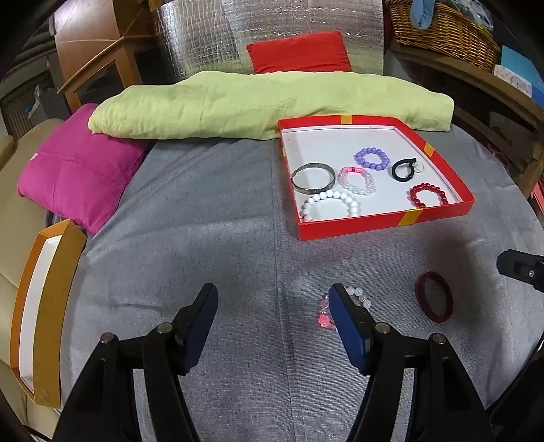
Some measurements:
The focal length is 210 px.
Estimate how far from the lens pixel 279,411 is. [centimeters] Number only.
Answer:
12.7
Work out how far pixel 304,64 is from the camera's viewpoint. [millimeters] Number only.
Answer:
624
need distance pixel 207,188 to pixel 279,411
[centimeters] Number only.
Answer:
30.6
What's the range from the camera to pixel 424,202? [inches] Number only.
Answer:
9.0
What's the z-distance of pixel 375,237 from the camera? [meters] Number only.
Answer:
0.214
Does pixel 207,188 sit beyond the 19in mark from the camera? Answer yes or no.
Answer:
No.
